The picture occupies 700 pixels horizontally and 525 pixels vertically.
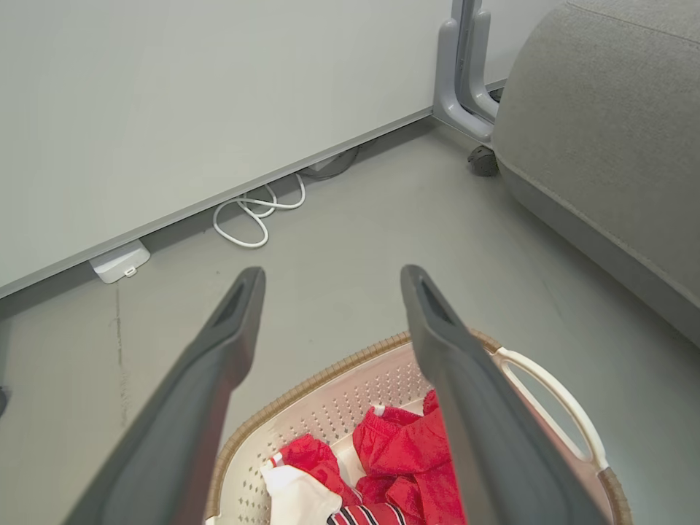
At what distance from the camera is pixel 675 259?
14.94 inches

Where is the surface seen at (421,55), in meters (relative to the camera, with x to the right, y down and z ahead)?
(0.137, -0.393, 0.660)

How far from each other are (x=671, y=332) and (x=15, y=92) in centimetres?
90.3

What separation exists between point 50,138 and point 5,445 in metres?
0.437

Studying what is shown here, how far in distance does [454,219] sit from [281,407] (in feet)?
1.537

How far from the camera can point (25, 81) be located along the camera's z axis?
0.403 meters

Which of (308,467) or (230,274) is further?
(230,274)

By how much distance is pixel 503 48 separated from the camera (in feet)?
2.452

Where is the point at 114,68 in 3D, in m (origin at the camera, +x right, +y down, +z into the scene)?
(-0.308, -0.255, 0.442)

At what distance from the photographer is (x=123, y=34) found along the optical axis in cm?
42.2

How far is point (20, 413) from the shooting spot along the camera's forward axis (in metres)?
0.502

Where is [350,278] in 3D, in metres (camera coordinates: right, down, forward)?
(0.001, 0.026, 0.597)

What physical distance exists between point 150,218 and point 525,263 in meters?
0.638

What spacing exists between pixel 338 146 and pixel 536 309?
1.507 ft

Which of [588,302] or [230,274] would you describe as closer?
[588,302]

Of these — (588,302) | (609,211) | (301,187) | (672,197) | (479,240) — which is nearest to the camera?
(672,197)

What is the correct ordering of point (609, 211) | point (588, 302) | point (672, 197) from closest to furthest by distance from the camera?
1. point (672, 197)
2. point (609, 211)
3. point (588, 302)

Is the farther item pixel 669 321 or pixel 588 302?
pixel 588 302

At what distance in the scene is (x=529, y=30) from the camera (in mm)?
745

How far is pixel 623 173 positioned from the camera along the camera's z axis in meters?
0.393

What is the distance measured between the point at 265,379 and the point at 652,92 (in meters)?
0.558

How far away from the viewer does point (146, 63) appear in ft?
1.495

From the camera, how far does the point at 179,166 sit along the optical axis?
57.5cm
